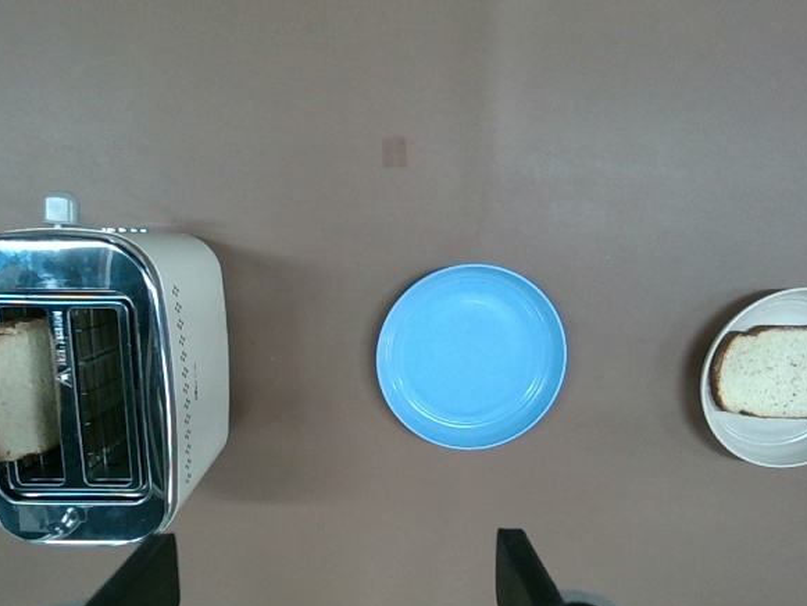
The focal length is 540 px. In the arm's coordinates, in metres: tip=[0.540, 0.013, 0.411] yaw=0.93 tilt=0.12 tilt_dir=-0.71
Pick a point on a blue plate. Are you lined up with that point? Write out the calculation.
Blue plate: at (471, 355)
Going straight down, the gripper lands at: (368, 318)
Gap right in the picture ≈ 0.109 m
Gap up in the picture ≈ -0.041 m
Picture right, in the arm's axes = (cos(yaw), sin(yaw)) = (cos(0.93), sin(0.93)) = (0.598, 0.802)
Picture up, in the arm's axes = (-sin(yaw), cos(yaw)) = (-0.802, 0.598)
Move = gap right × picture right + gap up × picture up = 0.109 × (0.598, 0.802) + (-0.041) × (-0.802, 0.598) = (0.098, 0.063) m
Goal = tip + move = (0.540, 0.013) + (0.098, 0.063) = (0.638, 0.076) m
Distance to move = √(0.098² + 0.063²) = 0.117 m
Lined up (within 0.02 m)? 0.117 ≥ 0.02, so no
